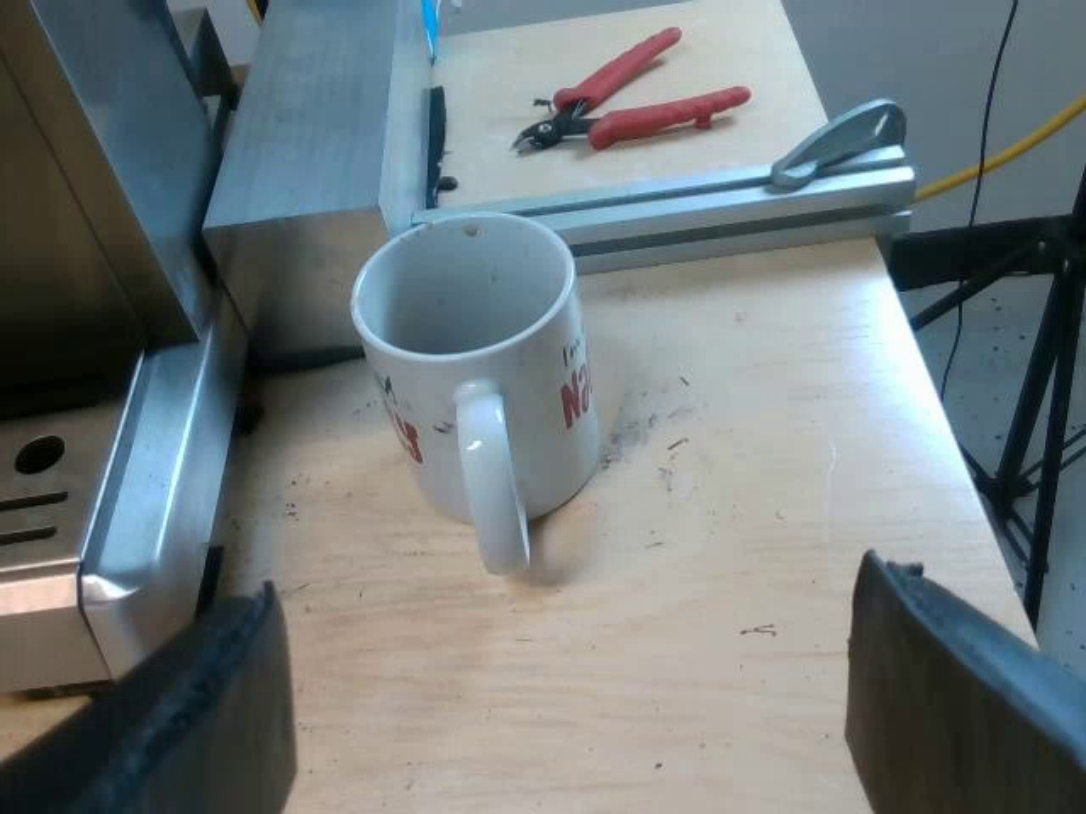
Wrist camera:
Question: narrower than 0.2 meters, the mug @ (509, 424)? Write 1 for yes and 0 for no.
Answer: 1

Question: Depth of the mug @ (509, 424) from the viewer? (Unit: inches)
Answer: 15 inches

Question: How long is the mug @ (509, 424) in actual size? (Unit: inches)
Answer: 5 inches

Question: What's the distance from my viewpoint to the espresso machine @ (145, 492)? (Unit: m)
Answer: 0.38 meters

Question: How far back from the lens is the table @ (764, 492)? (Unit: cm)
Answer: 41 centimeters

